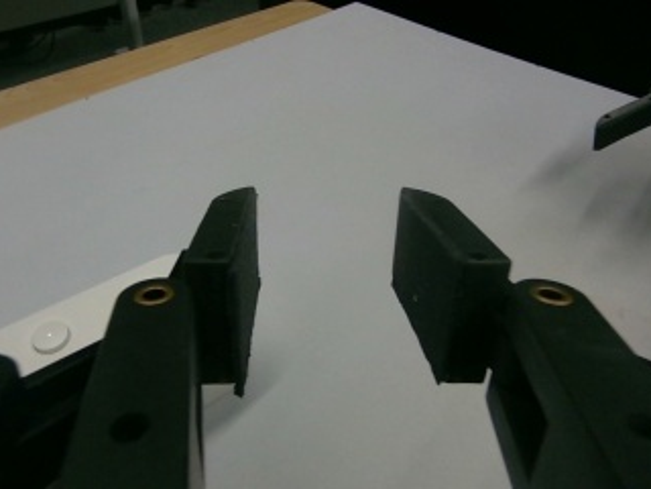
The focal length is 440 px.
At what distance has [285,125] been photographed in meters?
0.381

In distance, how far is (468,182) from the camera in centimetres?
35.2

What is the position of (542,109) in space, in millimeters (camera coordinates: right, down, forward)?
(217, -136, 456)

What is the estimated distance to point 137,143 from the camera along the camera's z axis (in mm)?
333

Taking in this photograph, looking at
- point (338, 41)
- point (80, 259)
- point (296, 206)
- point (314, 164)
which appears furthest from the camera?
point (338, 41)

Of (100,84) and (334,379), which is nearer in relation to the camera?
(334,379)

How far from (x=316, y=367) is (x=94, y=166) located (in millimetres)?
220

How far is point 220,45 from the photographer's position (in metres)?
0.531

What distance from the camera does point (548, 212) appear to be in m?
0.334

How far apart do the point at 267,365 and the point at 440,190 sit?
0.197 meters

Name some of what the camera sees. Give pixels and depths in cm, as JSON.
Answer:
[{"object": "box", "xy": [51, 337], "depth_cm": 17.6}]

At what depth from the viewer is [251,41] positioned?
1.676 feet

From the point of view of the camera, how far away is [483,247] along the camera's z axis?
0.269ft

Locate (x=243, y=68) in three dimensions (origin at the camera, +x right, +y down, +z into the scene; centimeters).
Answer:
(-8.6, -18.4, 45.3)

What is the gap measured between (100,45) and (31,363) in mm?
2170

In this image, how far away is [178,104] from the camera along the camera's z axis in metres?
0.384

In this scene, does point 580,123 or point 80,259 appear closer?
point 80,259

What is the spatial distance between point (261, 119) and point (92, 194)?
158 mm
